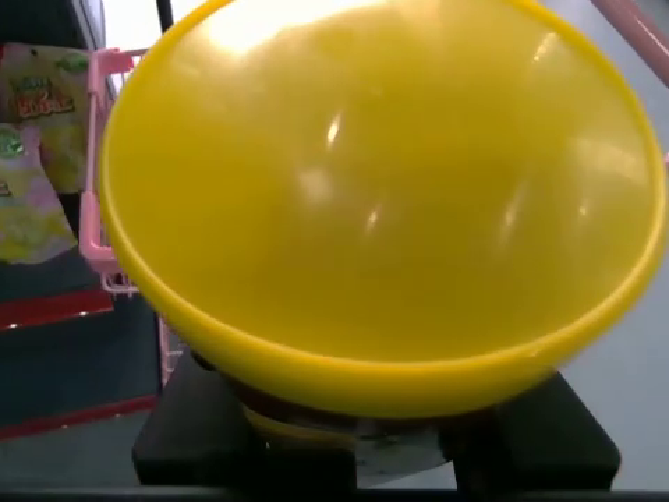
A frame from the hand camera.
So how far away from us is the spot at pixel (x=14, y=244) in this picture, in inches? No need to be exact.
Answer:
23 in.
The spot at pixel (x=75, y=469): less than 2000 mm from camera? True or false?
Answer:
True.
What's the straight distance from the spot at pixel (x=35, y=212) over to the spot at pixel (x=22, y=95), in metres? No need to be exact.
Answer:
0.16 m.
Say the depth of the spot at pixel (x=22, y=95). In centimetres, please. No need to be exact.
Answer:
59 cm.
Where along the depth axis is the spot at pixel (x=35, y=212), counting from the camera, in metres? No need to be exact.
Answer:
0.56 m.
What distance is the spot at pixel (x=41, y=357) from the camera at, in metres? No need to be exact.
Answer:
0.91 m.
